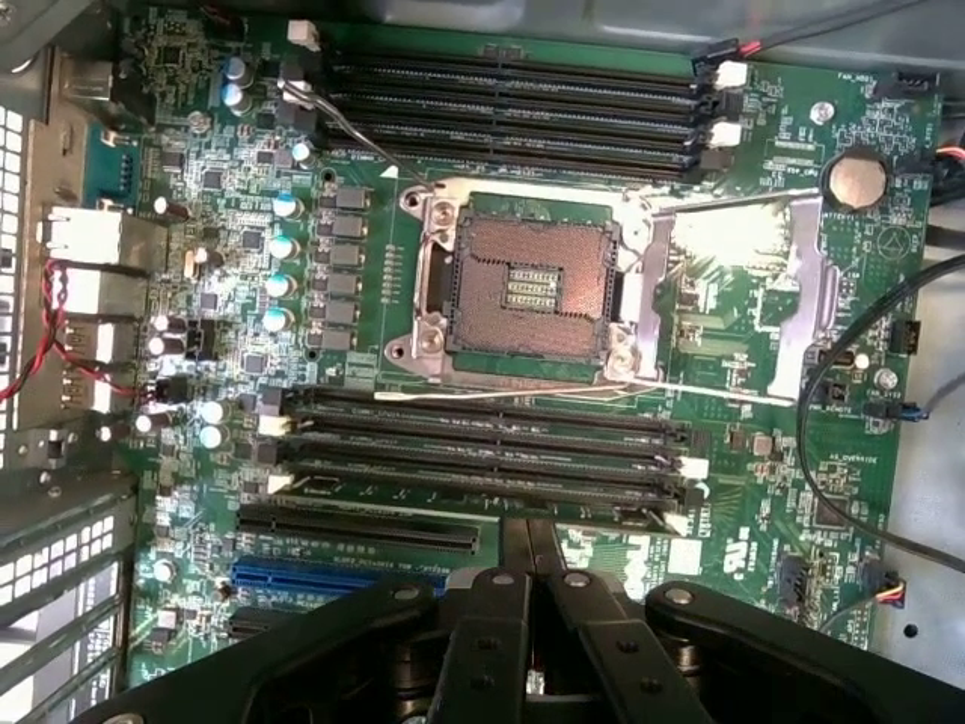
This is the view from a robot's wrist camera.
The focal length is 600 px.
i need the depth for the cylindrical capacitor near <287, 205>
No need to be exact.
about 21 cm
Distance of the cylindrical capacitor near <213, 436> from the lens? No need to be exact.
about 22 cm
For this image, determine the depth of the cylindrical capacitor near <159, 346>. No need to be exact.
about 21 cm
